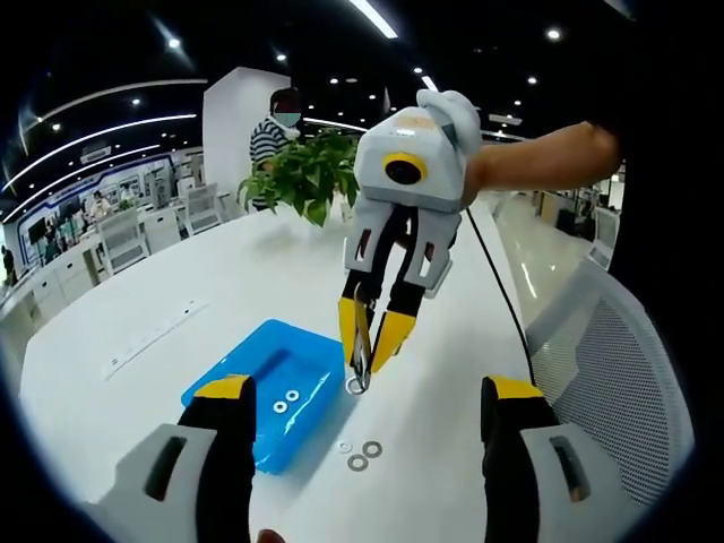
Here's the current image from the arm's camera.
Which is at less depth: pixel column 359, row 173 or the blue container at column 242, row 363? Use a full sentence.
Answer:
Of pixel column 359, row 173 and the blue container at column 242, row 363, the shallower in depth is pixel column 359, row 173.
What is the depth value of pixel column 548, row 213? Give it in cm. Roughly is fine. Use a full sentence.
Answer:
The camera is separated from pixel column 548, row 213 by 396 centimeters.
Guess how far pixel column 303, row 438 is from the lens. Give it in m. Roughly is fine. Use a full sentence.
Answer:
Pixel column 303, row 438 lies at roughly 0.19 meters from the camera.
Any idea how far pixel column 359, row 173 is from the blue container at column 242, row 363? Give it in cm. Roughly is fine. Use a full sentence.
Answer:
The estimated distance from the blue container at column 242, row 363 to pixel column 359, row 173 is 25 centimeters.
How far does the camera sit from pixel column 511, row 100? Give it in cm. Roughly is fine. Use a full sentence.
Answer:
Seen from the camera, pixel column 511, row 100 lies at a depth of 318 centimeters.
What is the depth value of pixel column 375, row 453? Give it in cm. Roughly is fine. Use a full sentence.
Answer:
The range from the camera to pixel column 375, row 453 is 19 centimeters.
